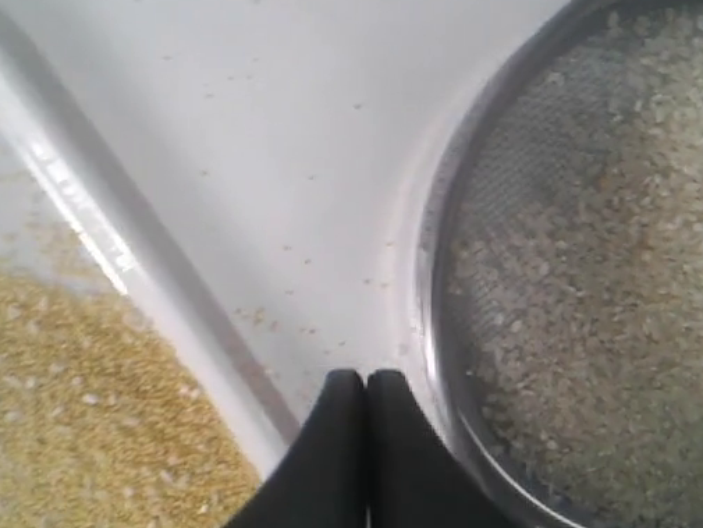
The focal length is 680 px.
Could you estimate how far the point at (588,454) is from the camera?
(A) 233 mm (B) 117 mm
(A)
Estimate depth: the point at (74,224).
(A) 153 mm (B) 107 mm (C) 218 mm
(C)
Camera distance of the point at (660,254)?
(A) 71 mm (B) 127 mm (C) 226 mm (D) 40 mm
(C)
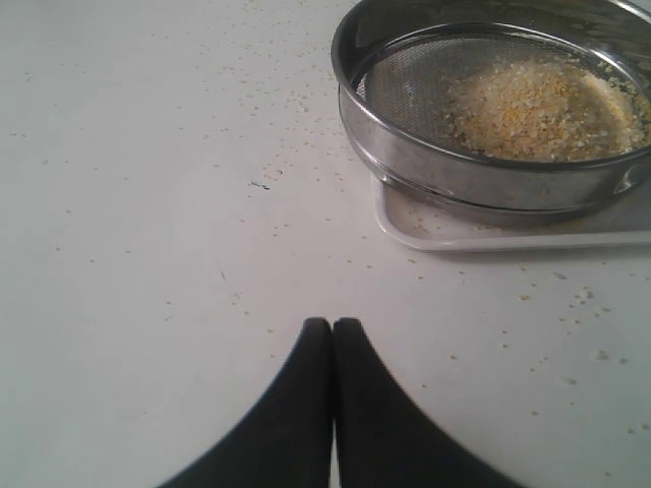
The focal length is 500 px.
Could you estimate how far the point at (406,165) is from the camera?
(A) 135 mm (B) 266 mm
(B)
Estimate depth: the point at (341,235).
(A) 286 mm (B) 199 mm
(A)
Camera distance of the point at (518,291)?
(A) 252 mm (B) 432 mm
(A)
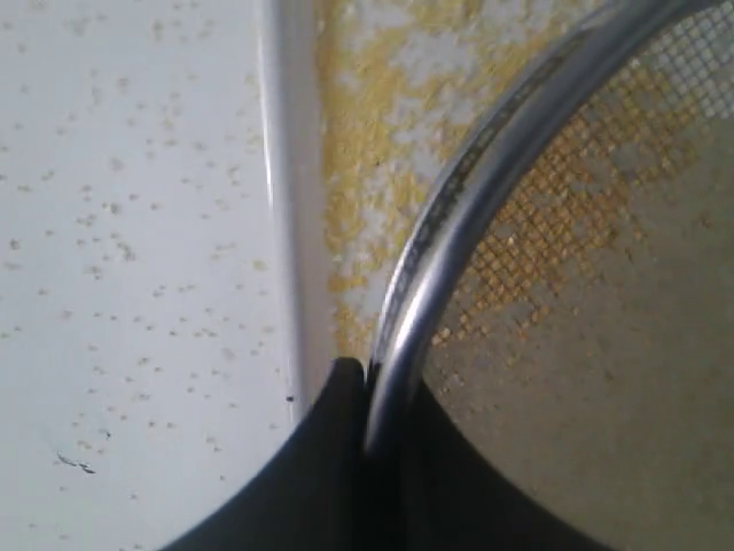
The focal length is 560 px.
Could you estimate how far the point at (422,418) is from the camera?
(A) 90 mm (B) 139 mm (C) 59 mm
(A)
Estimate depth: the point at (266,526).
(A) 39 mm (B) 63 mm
(B)
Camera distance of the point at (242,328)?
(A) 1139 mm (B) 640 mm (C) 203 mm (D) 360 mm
(C)
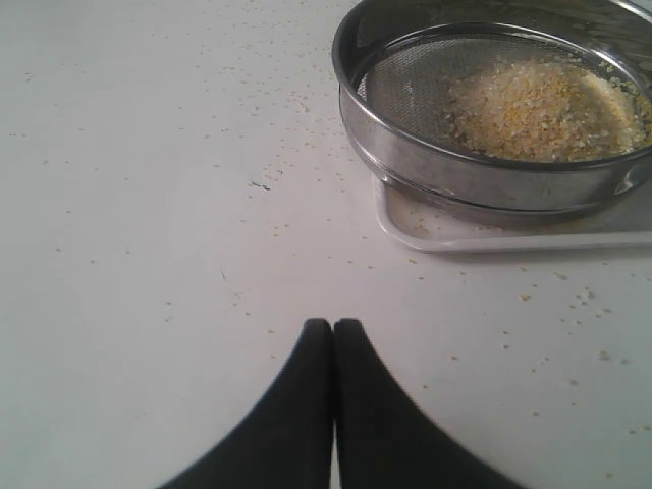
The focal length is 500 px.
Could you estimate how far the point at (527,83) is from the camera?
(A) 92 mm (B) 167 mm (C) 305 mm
(C)
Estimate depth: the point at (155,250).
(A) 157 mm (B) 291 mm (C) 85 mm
(B)
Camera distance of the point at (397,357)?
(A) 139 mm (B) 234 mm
(B)
